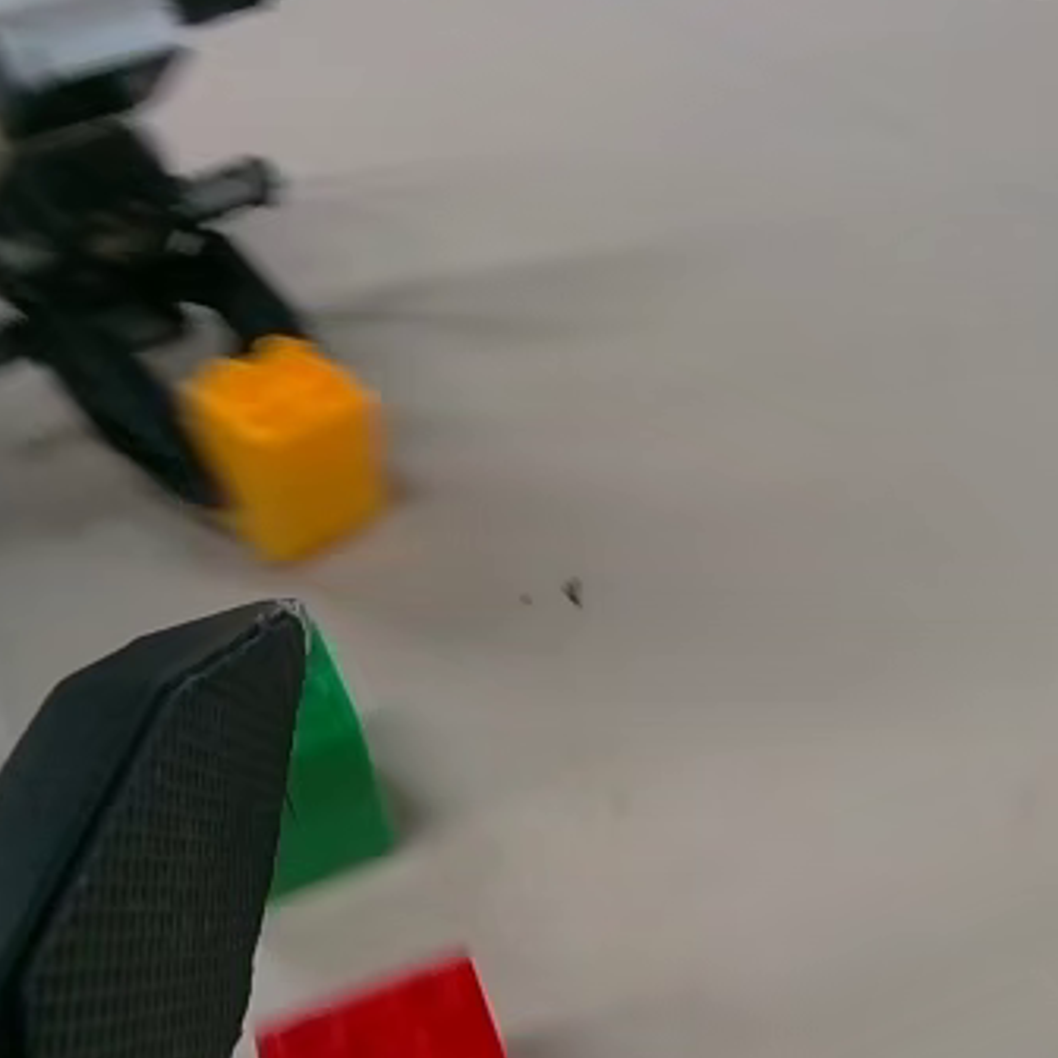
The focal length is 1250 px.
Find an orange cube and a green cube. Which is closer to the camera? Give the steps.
Orange cube: pixel (278, 417), depth ≈ 28.2 cm
Green cube: pixel (335, 826), depth ≈ 21.7 cm
Compare the depths: 21.7 < 28.2
Closer to the camera: green cube
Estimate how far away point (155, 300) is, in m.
0.345
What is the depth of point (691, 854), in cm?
22.6
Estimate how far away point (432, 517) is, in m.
0.309
